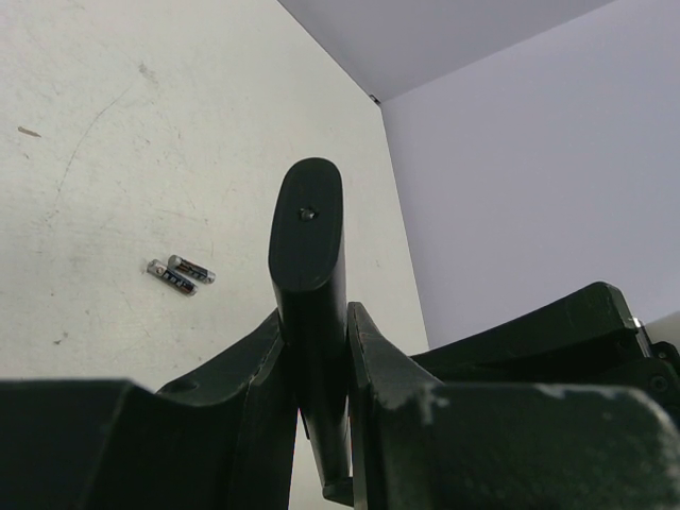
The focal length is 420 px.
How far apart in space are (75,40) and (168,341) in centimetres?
23.1

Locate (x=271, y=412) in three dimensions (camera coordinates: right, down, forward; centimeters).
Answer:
(-1.2, 2.8, 7.7)

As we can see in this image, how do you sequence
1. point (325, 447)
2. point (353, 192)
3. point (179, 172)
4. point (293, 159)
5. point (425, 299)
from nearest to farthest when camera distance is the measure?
point (325, 447) < point (179, 172) < point (293, 159) < point (353, 192) < point (425, 299)

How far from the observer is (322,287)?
79 millimetres

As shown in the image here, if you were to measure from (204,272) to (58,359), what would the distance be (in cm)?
12.7

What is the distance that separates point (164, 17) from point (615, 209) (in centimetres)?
75.7

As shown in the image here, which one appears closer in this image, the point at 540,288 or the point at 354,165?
the point at 354,165

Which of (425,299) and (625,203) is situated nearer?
(625,203)

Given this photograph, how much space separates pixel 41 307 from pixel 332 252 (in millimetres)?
235

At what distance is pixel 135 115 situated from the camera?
33.4 centimetres

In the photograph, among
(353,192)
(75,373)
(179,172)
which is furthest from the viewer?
(353,192)

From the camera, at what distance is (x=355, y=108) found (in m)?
0.800

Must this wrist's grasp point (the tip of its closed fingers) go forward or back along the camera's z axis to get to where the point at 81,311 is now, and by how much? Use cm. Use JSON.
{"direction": "forward", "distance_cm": 11.0}

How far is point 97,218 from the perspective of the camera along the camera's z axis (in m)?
0.284

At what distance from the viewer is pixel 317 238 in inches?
3.26

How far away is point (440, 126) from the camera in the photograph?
915mm

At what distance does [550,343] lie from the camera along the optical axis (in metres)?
0.162

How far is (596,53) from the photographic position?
78.2 centimetres

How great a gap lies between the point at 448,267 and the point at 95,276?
2.332 feet

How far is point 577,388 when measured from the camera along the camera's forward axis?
0.034 meters

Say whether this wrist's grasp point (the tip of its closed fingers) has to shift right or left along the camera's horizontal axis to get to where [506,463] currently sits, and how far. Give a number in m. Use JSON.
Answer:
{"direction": "right", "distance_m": 0.017}

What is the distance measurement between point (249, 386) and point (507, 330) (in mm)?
135

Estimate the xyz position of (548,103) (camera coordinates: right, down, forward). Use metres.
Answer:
(0.414, -0.307, 0.813)

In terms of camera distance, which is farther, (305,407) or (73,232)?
(73,232)

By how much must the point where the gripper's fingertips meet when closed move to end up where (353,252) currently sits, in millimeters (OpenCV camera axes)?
(28, -28, 484)

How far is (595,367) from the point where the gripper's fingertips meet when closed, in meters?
0.106

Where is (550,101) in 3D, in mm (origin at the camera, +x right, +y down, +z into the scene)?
(418, -310, 811)
